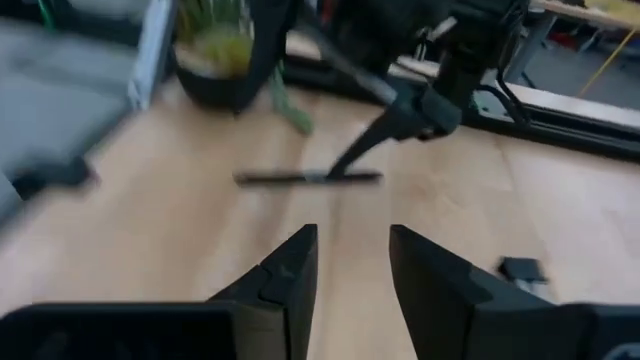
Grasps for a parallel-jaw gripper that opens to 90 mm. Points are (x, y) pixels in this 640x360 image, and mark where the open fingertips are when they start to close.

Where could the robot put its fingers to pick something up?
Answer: [[510, 254], [530, 298]]

